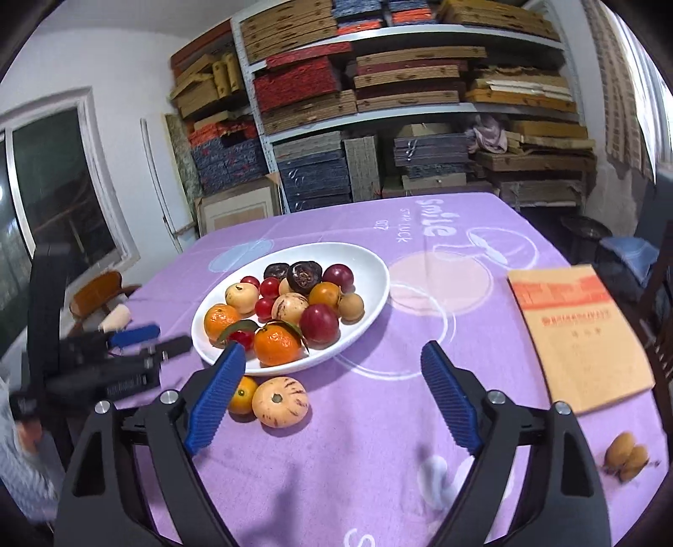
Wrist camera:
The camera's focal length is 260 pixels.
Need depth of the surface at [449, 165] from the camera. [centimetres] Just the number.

115.9

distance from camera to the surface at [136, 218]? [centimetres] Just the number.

116.9

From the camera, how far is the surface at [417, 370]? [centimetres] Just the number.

21.7

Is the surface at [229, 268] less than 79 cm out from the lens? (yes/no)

yes

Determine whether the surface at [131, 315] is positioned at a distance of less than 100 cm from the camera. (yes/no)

yes

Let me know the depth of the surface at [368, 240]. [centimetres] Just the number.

47.7

